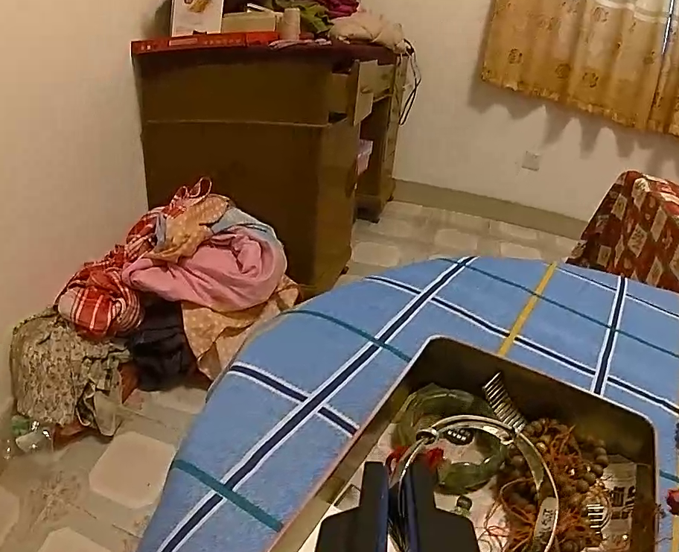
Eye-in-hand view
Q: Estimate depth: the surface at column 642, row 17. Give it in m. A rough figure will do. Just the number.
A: 1.5
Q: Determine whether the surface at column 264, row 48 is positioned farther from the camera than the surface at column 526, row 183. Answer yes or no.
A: No
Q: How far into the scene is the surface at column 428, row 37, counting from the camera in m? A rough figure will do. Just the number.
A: 1.9
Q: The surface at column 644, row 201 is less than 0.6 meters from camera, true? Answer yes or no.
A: No
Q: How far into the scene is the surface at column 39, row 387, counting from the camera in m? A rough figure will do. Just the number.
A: 0.8
